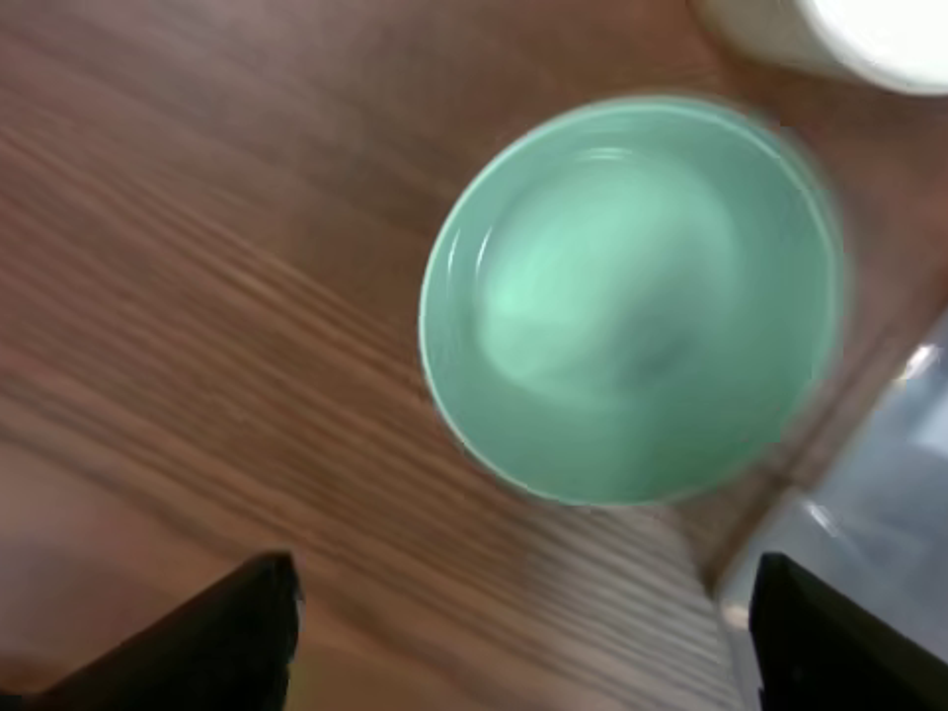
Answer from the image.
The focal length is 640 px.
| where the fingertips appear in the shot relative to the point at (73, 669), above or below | above |
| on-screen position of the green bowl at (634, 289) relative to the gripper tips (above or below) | above |
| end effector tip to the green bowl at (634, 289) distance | 6 inches |
